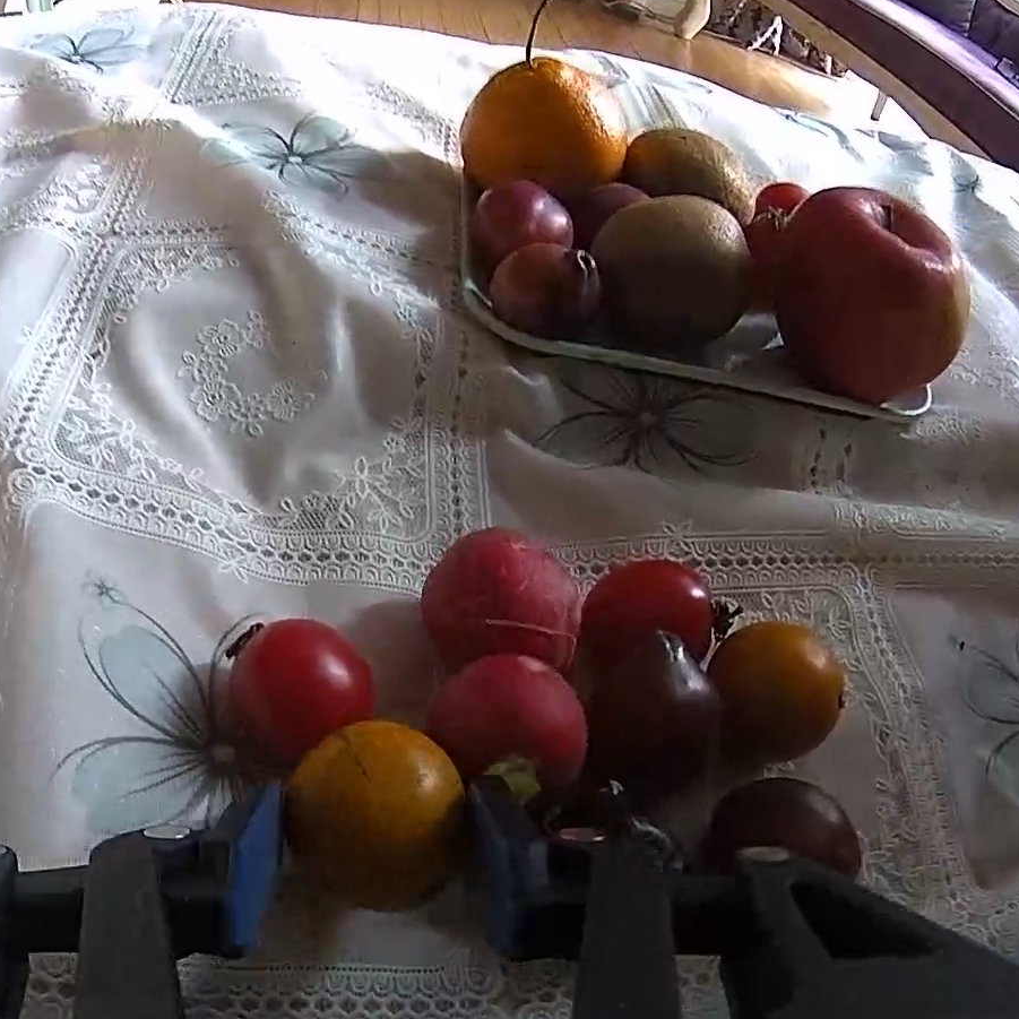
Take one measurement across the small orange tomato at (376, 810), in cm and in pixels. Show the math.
Real size ≈ 3.6 cm
Endpoints: (376, 718), (376, 908)
Apparent size = 908 - 718 = 190 px
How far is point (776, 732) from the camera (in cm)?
20.0
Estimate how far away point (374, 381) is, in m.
0.260
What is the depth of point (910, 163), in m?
0.548
